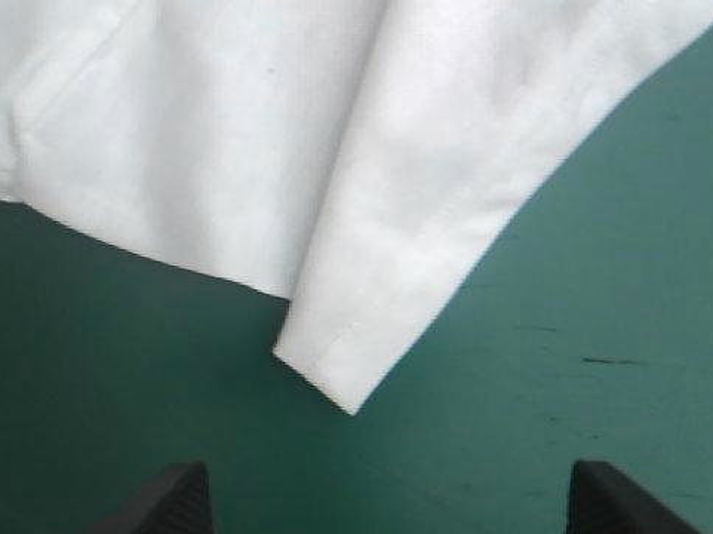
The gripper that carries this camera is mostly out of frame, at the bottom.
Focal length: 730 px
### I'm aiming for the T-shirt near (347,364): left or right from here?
left

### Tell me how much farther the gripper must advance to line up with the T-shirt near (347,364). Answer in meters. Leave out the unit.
0.102

